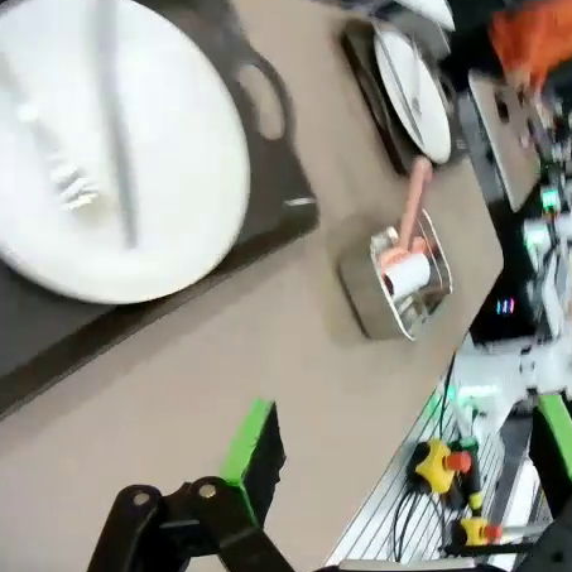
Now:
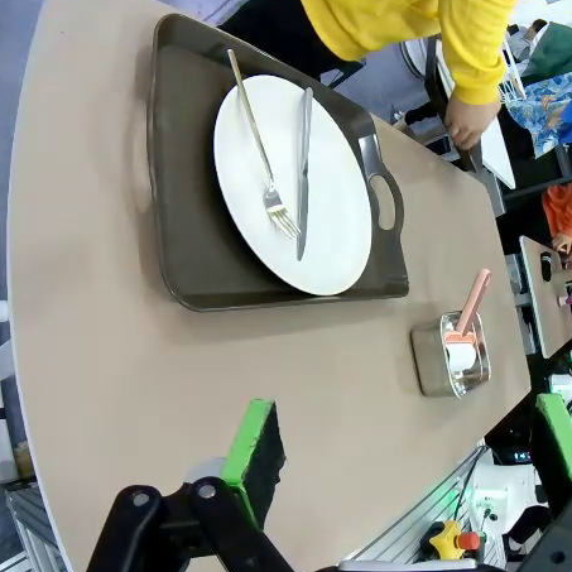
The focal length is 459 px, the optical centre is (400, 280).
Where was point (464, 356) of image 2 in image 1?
[413, 276]
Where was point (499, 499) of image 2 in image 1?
[485, 396]
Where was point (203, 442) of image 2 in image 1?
[79, 561]
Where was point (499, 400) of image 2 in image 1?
[469, 297]
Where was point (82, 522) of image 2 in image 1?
out of view
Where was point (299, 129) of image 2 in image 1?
[103, 50]
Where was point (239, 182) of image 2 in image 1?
[4, 183]
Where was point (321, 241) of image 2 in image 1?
[164, 204]
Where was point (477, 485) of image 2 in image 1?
[460, 382]
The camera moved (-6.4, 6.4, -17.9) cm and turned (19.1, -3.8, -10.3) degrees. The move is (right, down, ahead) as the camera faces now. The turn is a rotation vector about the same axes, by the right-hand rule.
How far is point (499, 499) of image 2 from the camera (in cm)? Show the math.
Same point in image 1: (485, 396)
Lens distortion: too large to triangulate
Depth by eye ≈ 102.4 cm
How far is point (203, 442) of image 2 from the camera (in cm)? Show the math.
Same point in image 1: (79, 561)
Lens distortion: too large to triangulate
Depth by eye ≈ 32.4 cm
